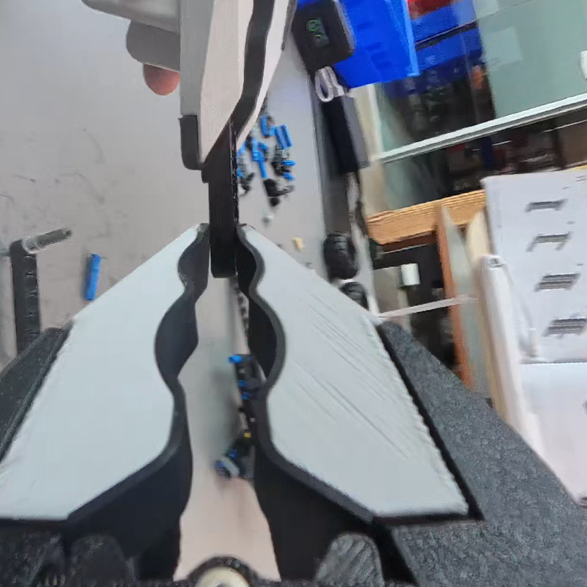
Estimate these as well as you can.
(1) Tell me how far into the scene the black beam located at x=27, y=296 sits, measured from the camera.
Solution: Roughly 18.6 cm
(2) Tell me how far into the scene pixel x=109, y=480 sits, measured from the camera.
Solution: Roughly 6.5 cm
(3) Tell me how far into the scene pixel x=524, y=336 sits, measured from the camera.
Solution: Roughly 51.6 cm
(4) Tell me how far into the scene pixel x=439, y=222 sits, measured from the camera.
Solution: Roughly 191.2 cm
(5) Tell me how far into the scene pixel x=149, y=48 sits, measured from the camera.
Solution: Roughly 17.7 cm
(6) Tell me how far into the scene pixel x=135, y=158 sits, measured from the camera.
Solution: Roughly 28.6 cm
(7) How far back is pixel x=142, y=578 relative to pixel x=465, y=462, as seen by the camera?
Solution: Roughly 15.7 cm
